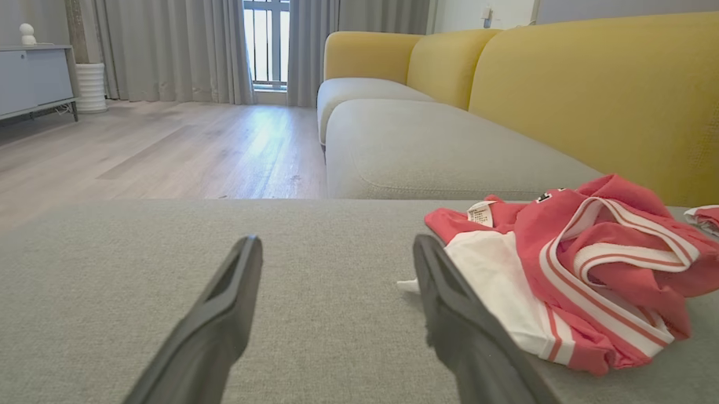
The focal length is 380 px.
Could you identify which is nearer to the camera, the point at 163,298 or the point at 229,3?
the point at 163,298

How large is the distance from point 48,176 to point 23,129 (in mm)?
1175

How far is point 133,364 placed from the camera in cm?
22.3

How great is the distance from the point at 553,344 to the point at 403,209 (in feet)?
0.84

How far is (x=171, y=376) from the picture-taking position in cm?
6.3

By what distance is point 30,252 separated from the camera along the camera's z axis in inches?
13.13

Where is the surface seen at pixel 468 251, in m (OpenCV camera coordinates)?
(0.090, 0.041, 0.321)

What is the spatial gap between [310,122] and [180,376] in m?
3.06

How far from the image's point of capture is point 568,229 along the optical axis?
0.30 m

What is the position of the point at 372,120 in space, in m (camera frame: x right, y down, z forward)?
(0.037, -0.244, 1.162)

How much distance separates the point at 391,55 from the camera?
9.221ft

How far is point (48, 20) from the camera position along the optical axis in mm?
2679

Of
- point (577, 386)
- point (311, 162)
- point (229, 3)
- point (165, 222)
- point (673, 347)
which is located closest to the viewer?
point (577, 386)

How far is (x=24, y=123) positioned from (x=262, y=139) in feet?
5.40

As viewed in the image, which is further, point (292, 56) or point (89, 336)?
point (292, 56)

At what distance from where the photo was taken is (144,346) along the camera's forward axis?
0.23 meters

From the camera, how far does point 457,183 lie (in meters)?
0.72

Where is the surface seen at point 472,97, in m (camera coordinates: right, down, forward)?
(0.493, -0.457, 1.729)

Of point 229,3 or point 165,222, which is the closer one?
point 165,222

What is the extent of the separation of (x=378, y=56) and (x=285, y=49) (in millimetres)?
1314

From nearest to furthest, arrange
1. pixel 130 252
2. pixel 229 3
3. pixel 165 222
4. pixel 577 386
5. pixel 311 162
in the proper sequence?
pixel 577 386, pixel 130 252, pixel 165 222, pixel 311 162, pixel 229 3

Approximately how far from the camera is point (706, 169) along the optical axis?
71.3 centimetres

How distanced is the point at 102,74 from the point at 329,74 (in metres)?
1.77
